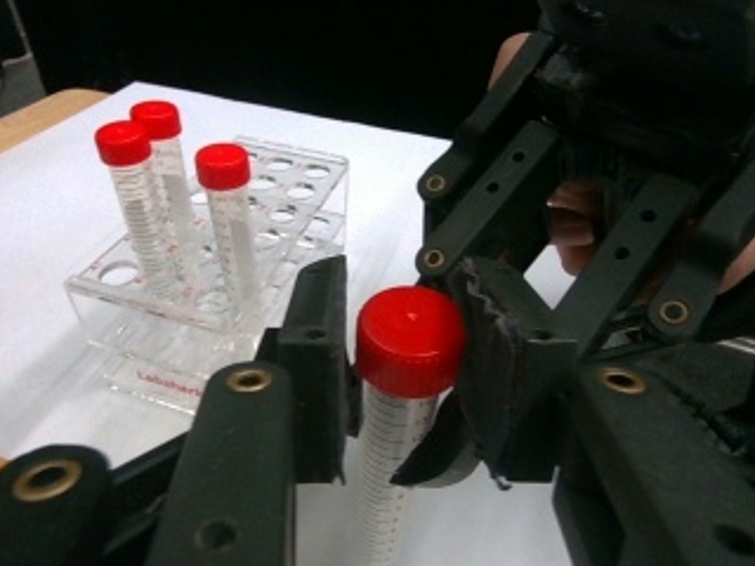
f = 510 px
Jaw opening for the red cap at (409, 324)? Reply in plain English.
Best guess: 18 millimetres.
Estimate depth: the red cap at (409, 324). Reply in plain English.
Close to 90 millimetres.
